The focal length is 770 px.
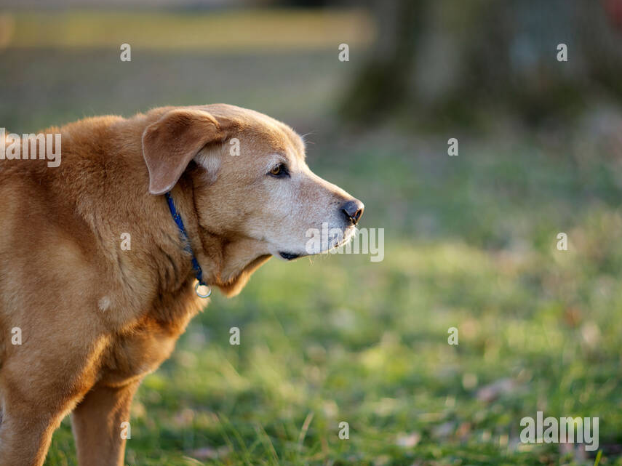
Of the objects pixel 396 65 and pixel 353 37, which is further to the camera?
pixel 353 37

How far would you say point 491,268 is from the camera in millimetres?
7333

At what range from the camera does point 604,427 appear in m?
4.55

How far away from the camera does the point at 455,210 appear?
353 inches

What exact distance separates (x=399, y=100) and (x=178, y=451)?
8.40m

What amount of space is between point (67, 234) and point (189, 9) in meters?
34.9

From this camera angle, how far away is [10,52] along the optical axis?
2126 centimetres

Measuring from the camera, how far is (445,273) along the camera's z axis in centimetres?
728

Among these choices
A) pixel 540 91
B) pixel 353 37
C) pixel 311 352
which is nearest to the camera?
pixel 311 352

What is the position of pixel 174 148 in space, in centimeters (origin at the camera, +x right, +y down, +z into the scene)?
(-58, -36, 334)

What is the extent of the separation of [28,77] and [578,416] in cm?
1592

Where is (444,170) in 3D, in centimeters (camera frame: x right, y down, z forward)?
(178, -83, 1024)

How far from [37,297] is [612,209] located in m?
7.17

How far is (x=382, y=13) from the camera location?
12.2 m

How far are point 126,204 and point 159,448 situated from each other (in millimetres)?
1846

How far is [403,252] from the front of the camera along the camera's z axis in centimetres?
788

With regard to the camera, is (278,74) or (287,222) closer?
(287,222)

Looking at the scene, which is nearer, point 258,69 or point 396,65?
point 396,65

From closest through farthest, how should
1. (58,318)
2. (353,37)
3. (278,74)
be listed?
(58,318) < (278,74) < (353,37)

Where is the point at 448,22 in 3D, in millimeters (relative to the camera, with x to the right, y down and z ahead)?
(2012, -3064, 11340)

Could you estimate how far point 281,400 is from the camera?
17.0ft

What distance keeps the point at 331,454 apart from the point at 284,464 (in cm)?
30

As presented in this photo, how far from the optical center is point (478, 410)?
4911 millimetres
